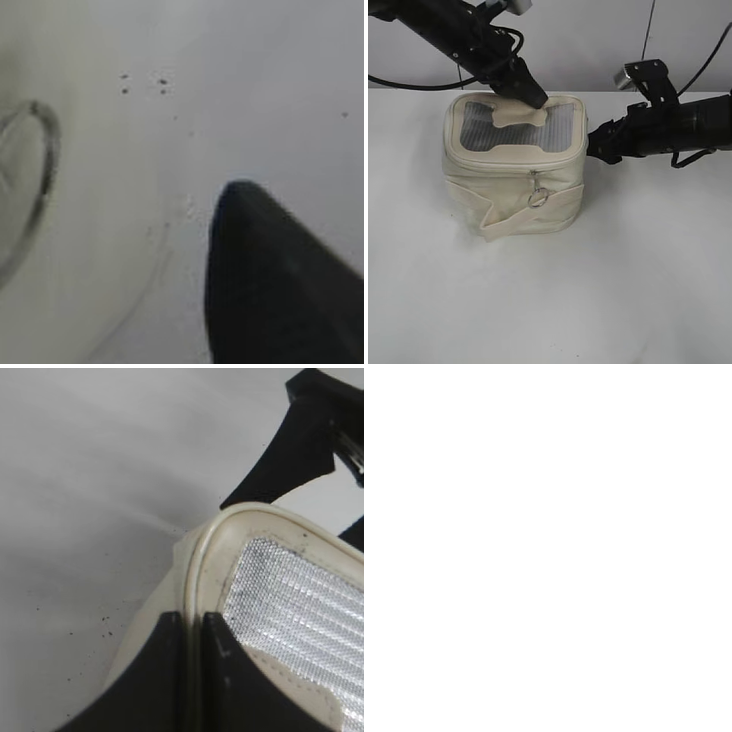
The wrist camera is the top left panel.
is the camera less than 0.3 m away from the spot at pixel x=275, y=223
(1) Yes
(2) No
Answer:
1
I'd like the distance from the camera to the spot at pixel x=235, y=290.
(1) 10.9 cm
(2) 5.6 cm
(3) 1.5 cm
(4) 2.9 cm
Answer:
1
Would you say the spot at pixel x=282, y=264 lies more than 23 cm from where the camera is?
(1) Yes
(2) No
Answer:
2
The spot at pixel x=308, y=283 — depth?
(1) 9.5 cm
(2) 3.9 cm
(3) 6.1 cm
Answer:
1
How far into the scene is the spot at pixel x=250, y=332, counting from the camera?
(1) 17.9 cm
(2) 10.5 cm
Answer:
2
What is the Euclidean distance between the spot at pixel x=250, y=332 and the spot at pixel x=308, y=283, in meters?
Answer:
0.014 m.
